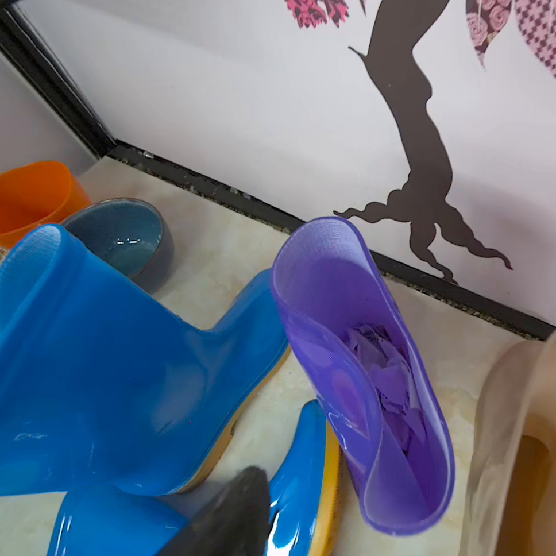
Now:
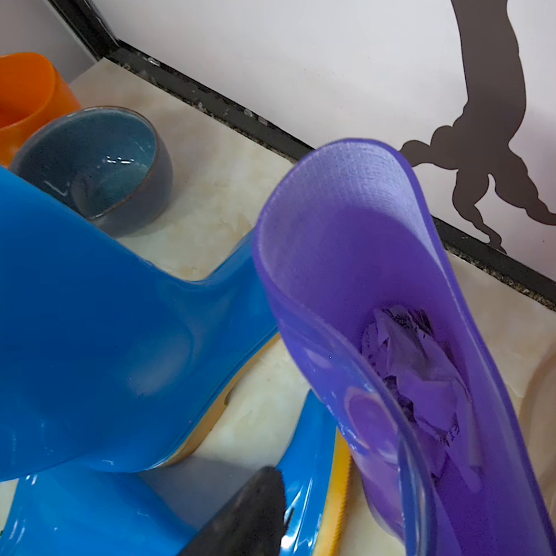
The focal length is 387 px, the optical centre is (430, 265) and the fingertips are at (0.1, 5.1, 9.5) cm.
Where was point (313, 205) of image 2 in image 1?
[302, 257]
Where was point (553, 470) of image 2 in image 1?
[496, 448]
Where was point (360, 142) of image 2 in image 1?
[327, 218]
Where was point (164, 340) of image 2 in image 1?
[186, 378]
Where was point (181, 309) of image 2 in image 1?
[200, 352]
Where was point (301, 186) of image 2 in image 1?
[294, 246]
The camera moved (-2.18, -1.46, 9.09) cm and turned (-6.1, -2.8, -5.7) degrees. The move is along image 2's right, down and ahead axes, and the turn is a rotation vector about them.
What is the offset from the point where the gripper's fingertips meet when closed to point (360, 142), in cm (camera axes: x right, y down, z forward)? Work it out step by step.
Same point in image 1: (327, 218)
Lens distortion: small, but non-square pixels can throw off triangulation
Depth by eye ≈ 13.3 cm
Right of the camera ≈ -2.4 cm
Down from the camera ≈ -4.0 cm
From the fingertips = (right, down, depth) − fingertips = (-2.4, -4.0, 13.3) − (0.1, 5.1, 9.5) = (-2.5, -9.1, 3.8) cm
Between the fingers? no
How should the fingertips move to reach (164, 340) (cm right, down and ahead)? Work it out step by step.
Same point in image 1: (186, 378)
Lens distortion: small
With the camera's turn undone = (186, 378) rotated by (6.1, 2.8, 5.7) degrees = (209, 310)
Disparity in x = 209 − 164 = 45 px
Pixels from centre = 209 − 430 = -221 px
Depth = (focal length × move right − pixels from centre × move ahead) ÷ disparity = (387 × (-2.18) − (-221) × 9.09) ÷ 45 = (-843.66 − (-2008.89)) ÷ 45 = 1165.23 ÷ 45 = 25.9 cm
Right of the camera ≈ -17.8 cm
Down from the camera ≈ 4.7 cm
From the fingertips = (right, down, depth) − fingertips = (-17.8, 4.7, 25.9) − (0.1, 5.1, 9.5) = (-17.9, -0.4, 16.4) cm
Between the fingers? no
